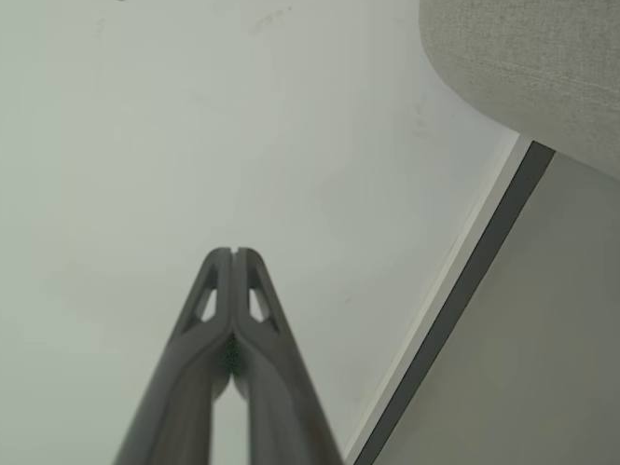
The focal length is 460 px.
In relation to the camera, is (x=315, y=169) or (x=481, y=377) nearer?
(x=315, y=169)

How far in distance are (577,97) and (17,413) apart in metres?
0.860

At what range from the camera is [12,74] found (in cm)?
47.6

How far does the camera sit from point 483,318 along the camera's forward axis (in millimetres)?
757

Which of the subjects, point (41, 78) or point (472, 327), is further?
point (472, 327)

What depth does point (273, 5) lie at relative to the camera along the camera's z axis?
0.514 metres

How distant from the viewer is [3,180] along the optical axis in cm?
52.6

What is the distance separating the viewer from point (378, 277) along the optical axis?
727 millimetres

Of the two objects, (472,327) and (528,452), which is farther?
(472,327)

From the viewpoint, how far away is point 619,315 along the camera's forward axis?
1.842 ft

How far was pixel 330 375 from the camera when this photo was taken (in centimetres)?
80.0

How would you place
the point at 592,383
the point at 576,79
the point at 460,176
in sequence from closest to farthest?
the point at 576,79
the point at 592,383
the point at 460,176

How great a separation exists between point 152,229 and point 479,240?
1.594 feet

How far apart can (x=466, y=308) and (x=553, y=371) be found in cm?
18.6

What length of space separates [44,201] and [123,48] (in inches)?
8.89

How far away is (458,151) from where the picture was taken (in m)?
0.658

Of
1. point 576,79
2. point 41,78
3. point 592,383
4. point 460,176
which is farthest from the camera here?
point 460,176

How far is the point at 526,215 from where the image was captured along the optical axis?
2.366 feet

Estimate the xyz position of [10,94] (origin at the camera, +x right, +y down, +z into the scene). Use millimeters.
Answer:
(-354, -165, 485)

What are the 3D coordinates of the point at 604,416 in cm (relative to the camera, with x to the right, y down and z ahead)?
(32.6, 20.5, 55.0)

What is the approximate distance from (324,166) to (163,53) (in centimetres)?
24.9

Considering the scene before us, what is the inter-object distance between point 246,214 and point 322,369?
325 millimetres

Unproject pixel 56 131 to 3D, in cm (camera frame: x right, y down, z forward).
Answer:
(-31.3, -12.5, 51.6)
